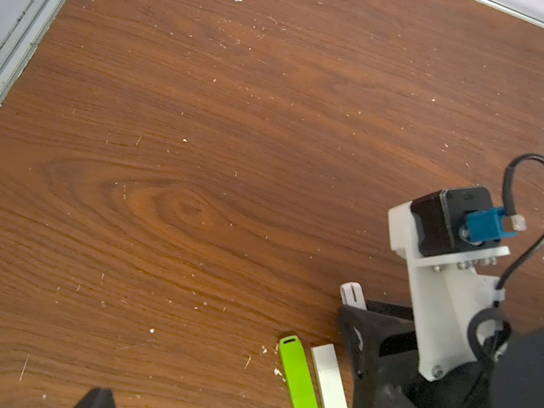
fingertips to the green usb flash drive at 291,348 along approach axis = 125 mm
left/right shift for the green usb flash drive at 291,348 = 36 mm right
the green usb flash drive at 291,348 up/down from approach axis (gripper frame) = 132 mm down
